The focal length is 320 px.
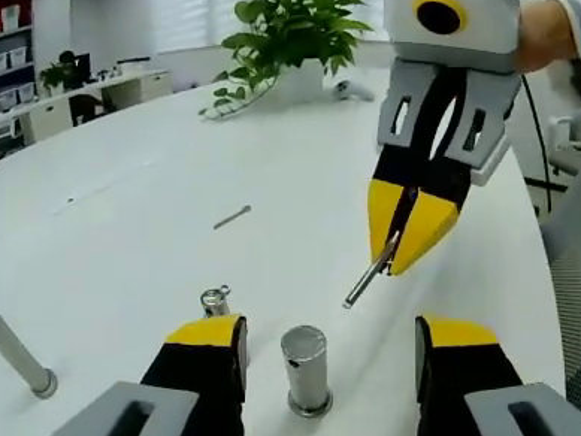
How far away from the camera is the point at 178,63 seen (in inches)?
127.79

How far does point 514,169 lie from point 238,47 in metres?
0.68

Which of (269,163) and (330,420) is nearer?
(330,420)

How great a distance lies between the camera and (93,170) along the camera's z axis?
488mm

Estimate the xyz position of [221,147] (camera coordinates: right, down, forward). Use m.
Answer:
(-0.124, -0.124, 0.547)

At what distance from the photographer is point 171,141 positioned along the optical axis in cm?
60.4

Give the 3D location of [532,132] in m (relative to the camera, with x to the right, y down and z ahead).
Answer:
(1.720, -0.574, 1.715)

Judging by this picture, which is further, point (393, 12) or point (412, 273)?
point (412, 273)

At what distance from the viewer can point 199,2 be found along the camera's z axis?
107.47 inches

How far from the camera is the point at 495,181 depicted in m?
0.39

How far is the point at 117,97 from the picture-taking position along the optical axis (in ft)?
9.74

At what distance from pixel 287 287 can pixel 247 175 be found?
0.23 m

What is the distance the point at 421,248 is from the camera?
0.15m

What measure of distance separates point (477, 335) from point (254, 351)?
15.0cm

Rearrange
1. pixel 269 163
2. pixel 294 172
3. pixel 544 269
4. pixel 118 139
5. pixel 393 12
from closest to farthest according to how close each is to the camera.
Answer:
pixel 393 12, pixel 544 269, pixel 294 172, pixel 269 163, pixel 118 139

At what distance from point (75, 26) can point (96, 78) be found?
6.656 ft

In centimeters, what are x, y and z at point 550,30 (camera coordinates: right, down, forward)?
(17.4, -12.3, 13.1)

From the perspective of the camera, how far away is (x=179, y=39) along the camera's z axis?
121.64 inches

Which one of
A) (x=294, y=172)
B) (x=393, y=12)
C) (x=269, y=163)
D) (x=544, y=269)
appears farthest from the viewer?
(x=269, y=163)

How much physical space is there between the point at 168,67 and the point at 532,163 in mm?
3934

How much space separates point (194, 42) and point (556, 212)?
3.60 meters

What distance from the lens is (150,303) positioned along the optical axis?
0.772 ft

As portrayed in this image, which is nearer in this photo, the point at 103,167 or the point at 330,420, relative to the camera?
the point at 330,420
